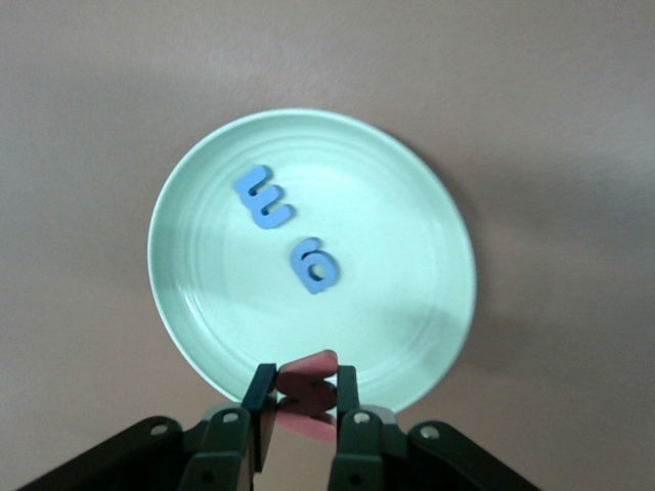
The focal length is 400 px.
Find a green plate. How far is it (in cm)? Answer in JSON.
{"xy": [237, 309], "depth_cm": 27.6}
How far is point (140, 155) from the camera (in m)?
0.27
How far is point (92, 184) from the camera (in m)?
0.28
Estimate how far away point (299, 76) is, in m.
0.23
